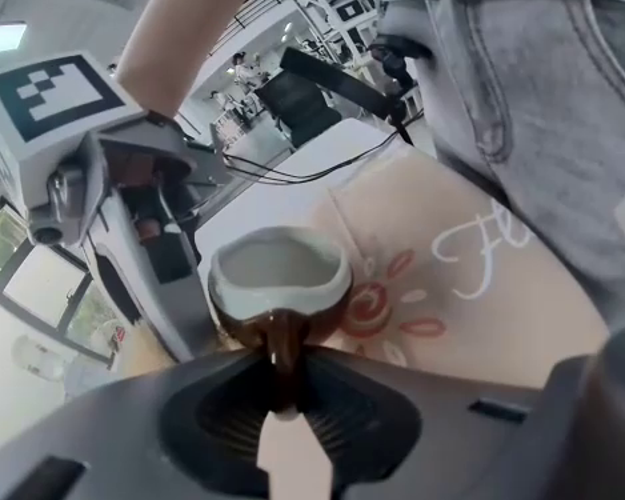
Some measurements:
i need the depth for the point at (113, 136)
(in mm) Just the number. 53
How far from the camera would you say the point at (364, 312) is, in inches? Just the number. 6.1
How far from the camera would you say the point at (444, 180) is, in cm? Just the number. 18.1
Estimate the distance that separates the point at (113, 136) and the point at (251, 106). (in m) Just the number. 4.158
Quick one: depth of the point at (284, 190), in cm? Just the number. 34.8
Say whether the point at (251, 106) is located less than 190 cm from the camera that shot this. No
